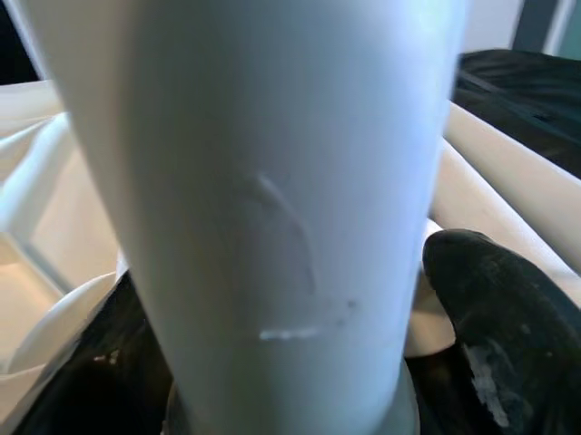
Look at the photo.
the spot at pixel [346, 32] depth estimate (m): 0.05
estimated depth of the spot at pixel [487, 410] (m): 0.06
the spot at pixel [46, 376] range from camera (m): 0.06
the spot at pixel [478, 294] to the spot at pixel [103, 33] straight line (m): 0.08
